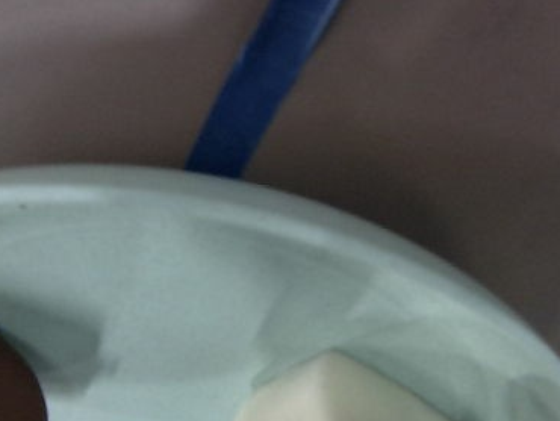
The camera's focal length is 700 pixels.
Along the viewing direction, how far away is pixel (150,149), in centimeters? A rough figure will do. approx. 13 centimeters
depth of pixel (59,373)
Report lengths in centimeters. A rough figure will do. approx. 17 centimeters
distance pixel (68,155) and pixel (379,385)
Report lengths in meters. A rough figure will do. approx. 0.09 meters
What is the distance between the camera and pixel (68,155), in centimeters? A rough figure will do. approx. 13 centimeters
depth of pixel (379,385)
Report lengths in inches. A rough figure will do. approx. 6 inches
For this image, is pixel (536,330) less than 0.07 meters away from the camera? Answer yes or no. no
